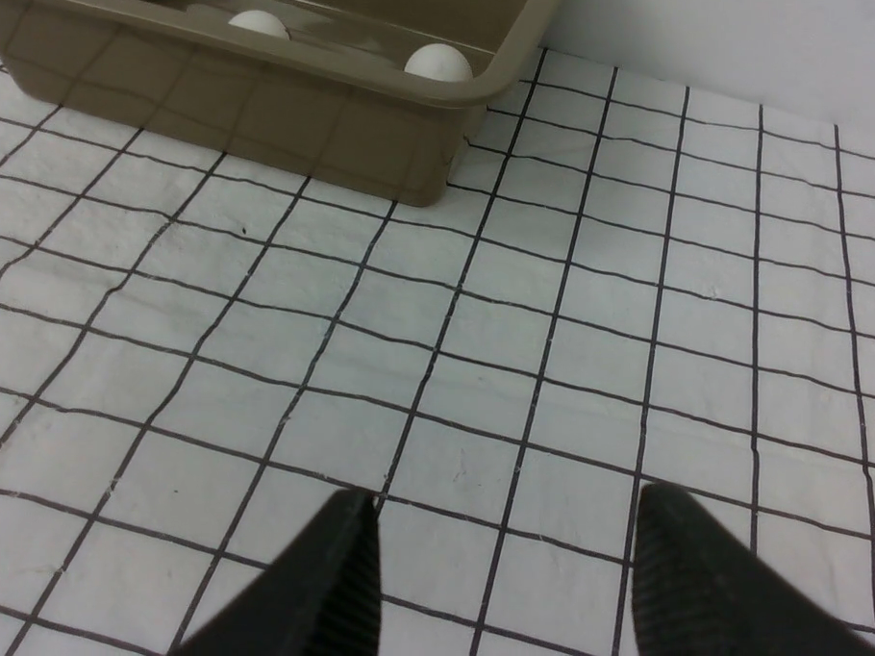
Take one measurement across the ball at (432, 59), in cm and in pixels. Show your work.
Actual size ≈ 3.4 cm
Opposite edges: (412, 55), (470, 68)
Size in the image = √((470 - 412)² + (68 - 55)²) = 59 px
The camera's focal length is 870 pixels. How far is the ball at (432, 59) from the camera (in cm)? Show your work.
Depth = focal length · actual size / size in the image = 870 · 3.4 / 59 = 50.1 cm
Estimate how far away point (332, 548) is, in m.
0.097
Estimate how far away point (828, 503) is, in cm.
35.5
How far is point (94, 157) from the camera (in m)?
0.452
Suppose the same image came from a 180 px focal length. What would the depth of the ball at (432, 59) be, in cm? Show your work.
Depth = focal length · actual size / size in the image = 180 · 3.4 / 59 = 10.4 cm
